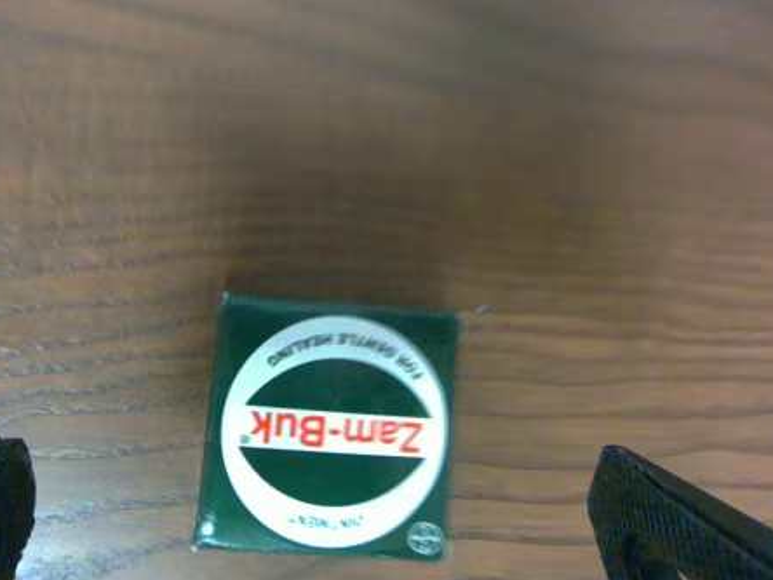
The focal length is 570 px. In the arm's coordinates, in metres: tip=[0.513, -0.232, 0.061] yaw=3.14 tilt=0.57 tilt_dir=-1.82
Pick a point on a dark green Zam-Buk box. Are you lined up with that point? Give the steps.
Dark green Zam-Buk box: pixel (328, 420)
Where the gripper would land: (282, 447)
Error right in the image ≈ 0.011 m
Error up in the image ≈ 0.006 m
Image right, in the arm's axes = (cos(yaw), sin(yaw)) = (cos(3.14), sin(3.14)) = (-1.000, 0.002)
Image up, in the arm's axes = (-sin(yaw), cos(yaw)) = (-0.002, -1.000)
Move = error right * image right + error up * image up = 0.011 * (-1.000, 0.002) + 0.006 * (-0.002, -1.000) = (-0.011, -0.006) m
Target = tip + move = (0.513, -0.232) + (-0.011, -0.006) = (0.502, -0.238) m
Distance to move = sqrt((-0.011)^2 + (-0.006)^2) = 0.013 m
Lined up (within 0.02 m)? 0.013 < 0.02, so yes
